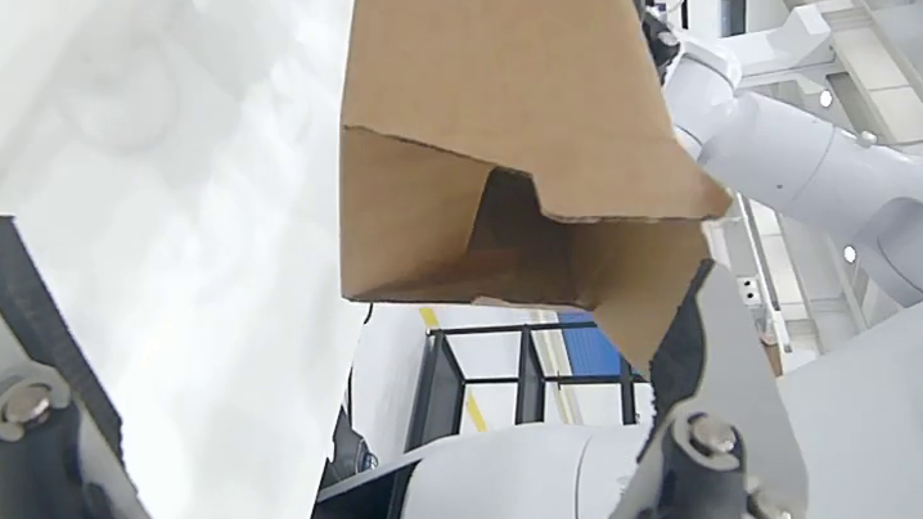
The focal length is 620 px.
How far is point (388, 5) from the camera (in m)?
0.168
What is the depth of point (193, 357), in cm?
32.0
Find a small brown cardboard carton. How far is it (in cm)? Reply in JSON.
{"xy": [467, 40], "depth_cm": 15.8}
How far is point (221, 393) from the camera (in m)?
0.340
